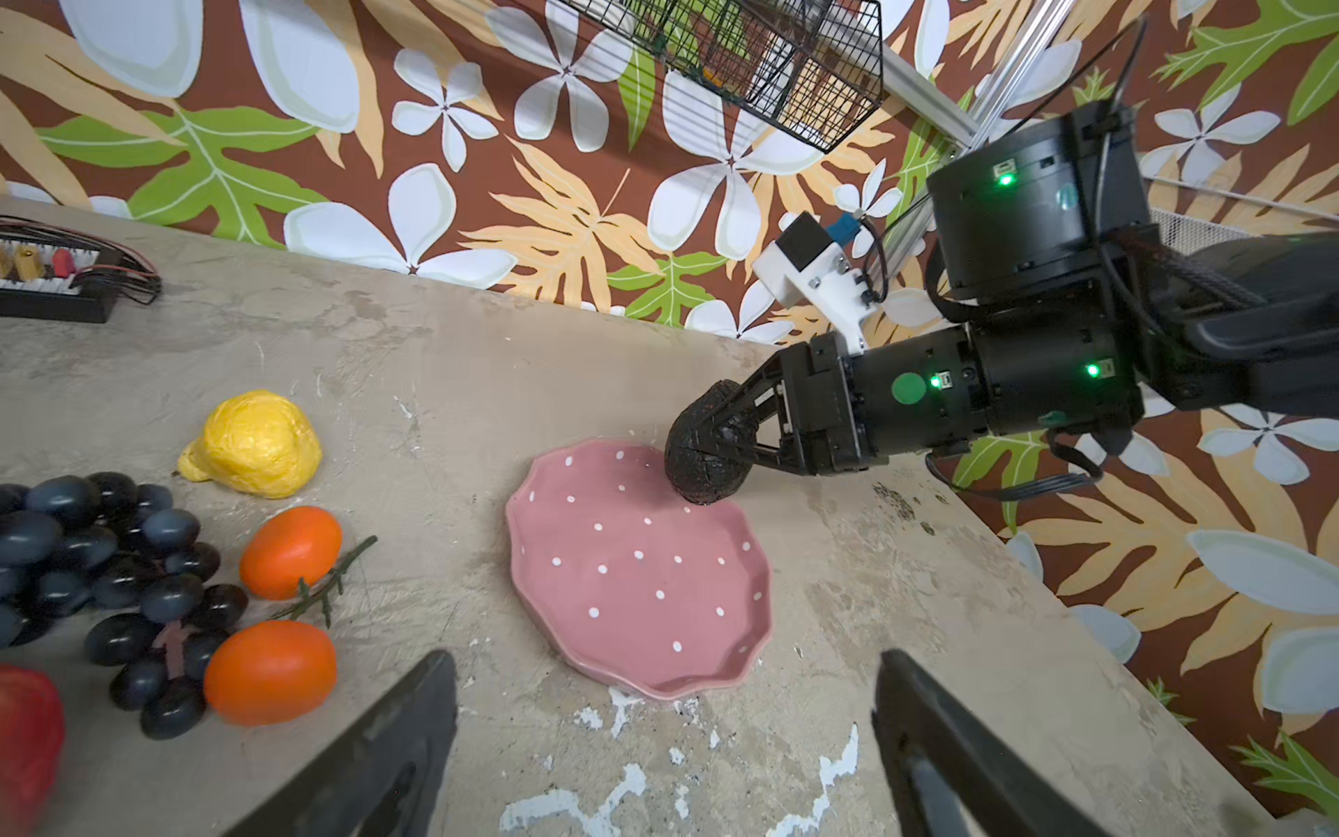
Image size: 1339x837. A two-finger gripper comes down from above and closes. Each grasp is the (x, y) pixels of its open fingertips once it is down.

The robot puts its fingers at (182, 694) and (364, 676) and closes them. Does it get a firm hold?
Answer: Yes

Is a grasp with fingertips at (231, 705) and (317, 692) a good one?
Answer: No

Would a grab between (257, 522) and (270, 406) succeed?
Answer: Yes

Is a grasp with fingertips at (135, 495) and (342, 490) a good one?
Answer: No

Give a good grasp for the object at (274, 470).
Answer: [[156, 451], [346, 454]]

